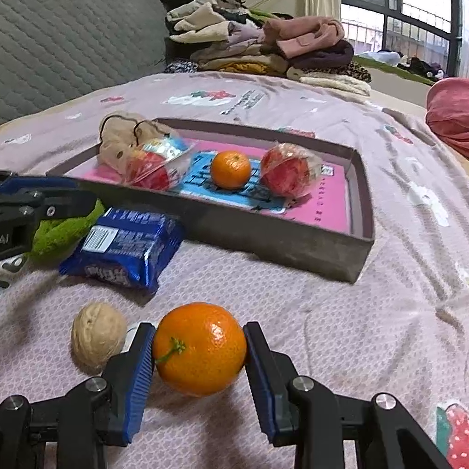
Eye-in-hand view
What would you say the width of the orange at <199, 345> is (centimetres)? 3.5 cm.
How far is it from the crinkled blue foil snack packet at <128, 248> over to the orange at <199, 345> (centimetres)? 9.3 cm.
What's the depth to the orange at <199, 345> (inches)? 3.8 in.
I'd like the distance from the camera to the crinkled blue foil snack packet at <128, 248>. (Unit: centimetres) 17.0 cm.
